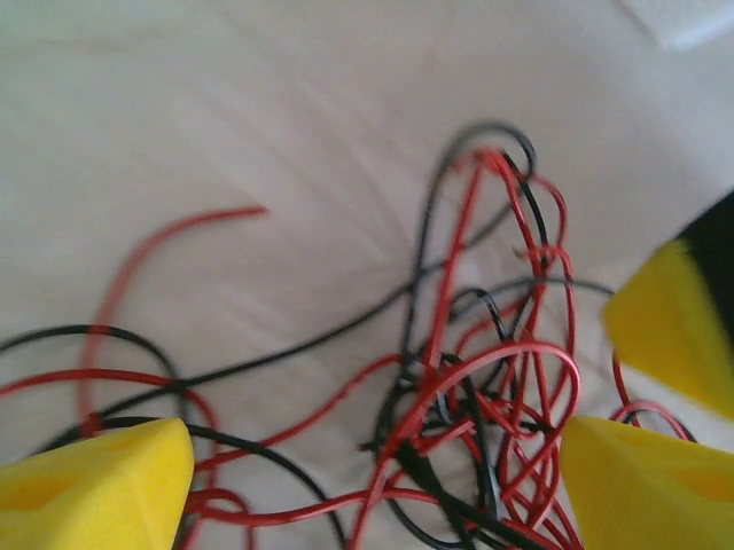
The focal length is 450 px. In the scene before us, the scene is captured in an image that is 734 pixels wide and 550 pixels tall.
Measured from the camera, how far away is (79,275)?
0.526 ft

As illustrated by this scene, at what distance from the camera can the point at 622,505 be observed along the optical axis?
7.2 cm

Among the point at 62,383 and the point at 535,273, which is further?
the point at 535,273

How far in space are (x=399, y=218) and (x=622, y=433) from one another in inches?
5.57

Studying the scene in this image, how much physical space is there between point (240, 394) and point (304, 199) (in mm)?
85

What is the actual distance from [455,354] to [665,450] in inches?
4.67

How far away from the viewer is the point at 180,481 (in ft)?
0.297

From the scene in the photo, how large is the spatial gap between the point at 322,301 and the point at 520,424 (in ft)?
0.318

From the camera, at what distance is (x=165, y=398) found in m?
0.157

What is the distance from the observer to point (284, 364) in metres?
0.172

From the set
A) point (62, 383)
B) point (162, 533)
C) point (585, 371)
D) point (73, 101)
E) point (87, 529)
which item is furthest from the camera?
point (585, 371)

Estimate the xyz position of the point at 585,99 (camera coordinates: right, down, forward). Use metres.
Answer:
(0.132, -0.106, 0.271)

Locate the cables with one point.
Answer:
(494, 366)

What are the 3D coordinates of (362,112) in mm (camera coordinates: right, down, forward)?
(-2, -78, 219)

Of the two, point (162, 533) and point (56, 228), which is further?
point (56, 228)

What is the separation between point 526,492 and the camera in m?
0.186

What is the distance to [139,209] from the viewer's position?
17.3 centimetres

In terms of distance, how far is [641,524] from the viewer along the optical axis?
68 mm
